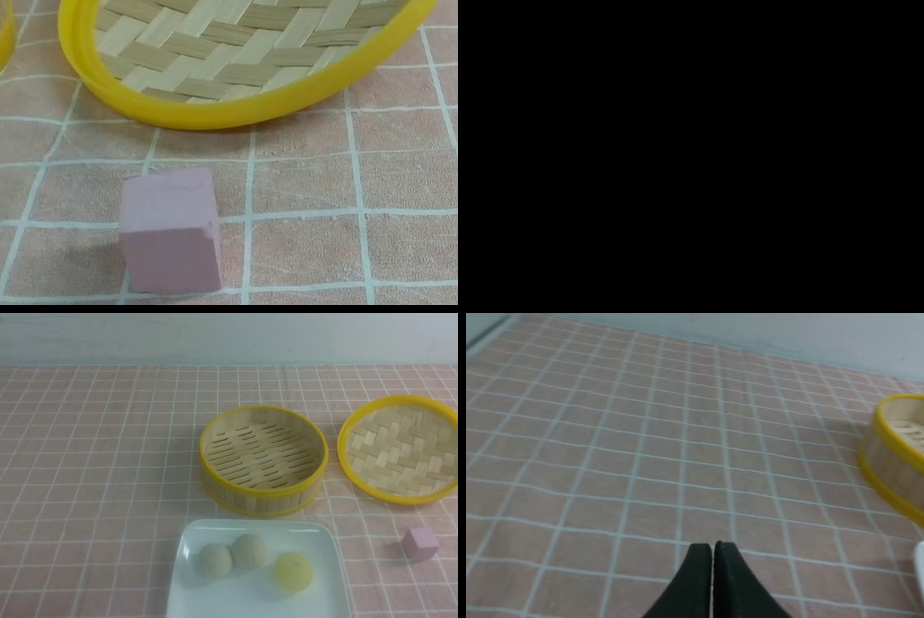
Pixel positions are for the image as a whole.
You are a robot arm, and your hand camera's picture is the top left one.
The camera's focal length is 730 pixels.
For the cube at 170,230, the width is 3.4 cm.
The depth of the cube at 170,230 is 24.7 cm.
